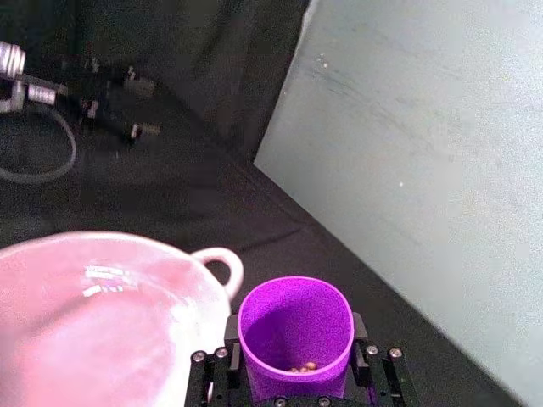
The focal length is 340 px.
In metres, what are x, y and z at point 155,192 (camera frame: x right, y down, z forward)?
(-0.153, -0.015, 0.444)

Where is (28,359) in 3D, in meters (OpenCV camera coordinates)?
(-0.161, 0.103, 0.220)

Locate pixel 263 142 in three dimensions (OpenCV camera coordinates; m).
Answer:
(-0.023, -0.183, 1.002)

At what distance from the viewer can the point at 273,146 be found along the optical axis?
3.206ft

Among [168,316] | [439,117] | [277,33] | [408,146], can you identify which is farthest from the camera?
[277,33]

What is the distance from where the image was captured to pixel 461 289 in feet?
2.249

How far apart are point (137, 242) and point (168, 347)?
0.088m

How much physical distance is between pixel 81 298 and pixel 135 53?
69.4 centimetres

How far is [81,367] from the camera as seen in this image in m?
0.230

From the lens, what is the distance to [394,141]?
2.412 ft

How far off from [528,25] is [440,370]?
1.889 ft

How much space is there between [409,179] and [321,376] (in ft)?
2.206

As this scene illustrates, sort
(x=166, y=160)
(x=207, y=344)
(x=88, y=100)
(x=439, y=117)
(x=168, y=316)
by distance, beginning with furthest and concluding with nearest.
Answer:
(x=439, y=117)
(x=166, y=160)
(x=88, y=100)
(x=168, y=316)
(x=207, y=344)

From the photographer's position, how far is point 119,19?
72.5cm

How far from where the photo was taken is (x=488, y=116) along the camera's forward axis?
613 millimetres

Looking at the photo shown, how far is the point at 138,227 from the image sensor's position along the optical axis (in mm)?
381

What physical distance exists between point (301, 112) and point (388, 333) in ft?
2.099

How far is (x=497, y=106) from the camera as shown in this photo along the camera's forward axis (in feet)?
1.972

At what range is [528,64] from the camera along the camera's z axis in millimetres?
566

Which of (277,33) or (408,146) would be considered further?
(277,33)

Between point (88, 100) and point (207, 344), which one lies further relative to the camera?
point (88, 100)

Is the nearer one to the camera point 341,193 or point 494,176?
point 494,176

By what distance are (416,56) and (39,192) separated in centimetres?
70.2
